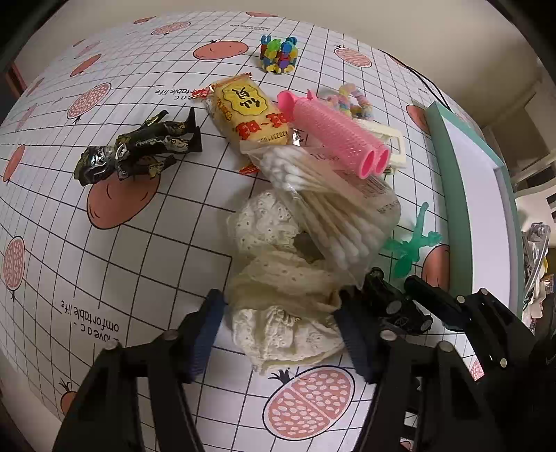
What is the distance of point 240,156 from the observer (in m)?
0.149

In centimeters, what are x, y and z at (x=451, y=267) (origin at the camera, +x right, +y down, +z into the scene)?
(17.1, 2.8, 15.7)

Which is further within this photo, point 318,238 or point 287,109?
point 287,109

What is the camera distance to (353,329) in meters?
0.080

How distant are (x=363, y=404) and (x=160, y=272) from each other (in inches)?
7.01

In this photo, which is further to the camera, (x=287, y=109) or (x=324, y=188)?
(x=287, y=109)

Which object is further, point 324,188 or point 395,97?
point 395,97

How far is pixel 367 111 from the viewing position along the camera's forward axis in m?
0.155

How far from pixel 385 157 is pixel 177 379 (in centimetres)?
13.6

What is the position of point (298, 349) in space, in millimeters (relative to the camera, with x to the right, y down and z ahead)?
(11, 59, 103)

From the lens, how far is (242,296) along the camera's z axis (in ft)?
0.333

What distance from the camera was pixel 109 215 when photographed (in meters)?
0.122

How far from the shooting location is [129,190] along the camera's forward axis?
129mm

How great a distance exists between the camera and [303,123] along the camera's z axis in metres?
0.127

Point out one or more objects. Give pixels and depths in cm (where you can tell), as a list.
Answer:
- colourful block toy [278, 57]: 15.7 cm
- car [400, 308]: 10.9 cm
- crumpled cream lace cloth [285, 313]
- yellow snack packet [250, 115]: 13.0 cm

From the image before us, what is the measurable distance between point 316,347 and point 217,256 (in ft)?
0.263

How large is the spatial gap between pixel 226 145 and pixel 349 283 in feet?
0.426

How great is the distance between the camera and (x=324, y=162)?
0.353ft
